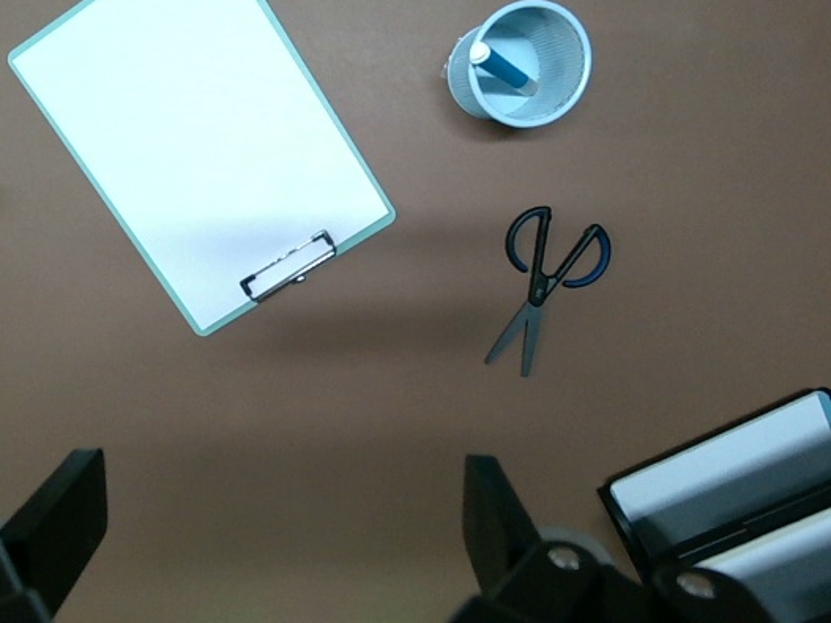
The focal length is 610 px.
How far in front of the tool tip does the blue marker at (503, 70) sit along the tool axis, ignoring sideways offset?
32.0 centimeters.
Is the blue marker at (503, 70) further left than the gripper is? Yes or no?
No.
